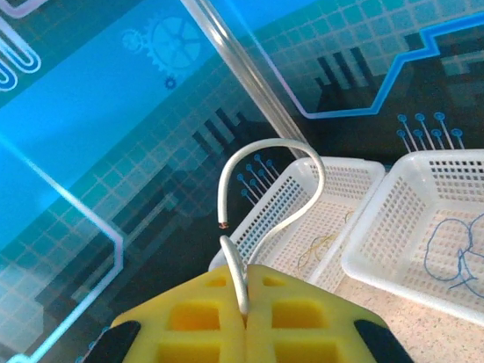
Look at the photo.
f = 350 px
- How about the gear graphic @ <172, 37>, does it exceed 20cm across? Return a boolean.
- False
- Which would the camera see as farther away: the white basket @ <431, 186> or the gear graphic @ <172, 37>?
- The gear graphic.
